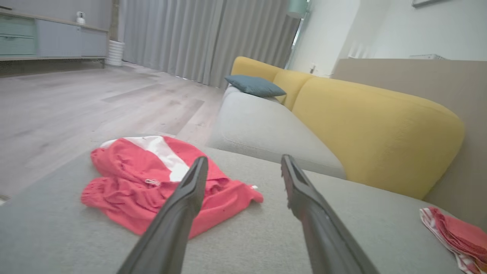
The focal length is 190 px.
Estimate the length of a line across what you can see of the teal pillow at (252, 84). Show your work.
True span ~ 64.3 cm
Endpoints: (224, 78), (285, 93)
Apparent span = sqrt((285 - 224)**2 + (93 - 78)**2) = 63 px
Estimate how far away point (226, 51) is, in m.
3.479
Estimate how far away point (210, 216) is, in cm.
25.6
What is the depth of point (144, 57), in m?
3.430
